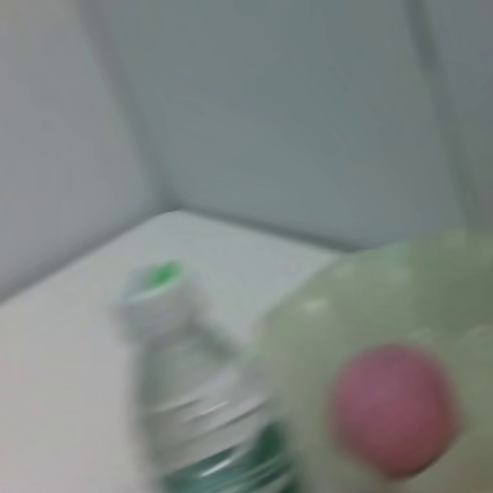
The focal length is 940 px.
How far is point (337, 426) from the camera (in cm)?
47.3
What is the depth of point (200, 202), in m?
0.89
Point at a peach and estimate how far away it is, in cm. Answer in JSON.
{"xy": [393, 406], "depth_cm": 46.3}
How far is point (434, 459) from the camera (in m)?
0.46
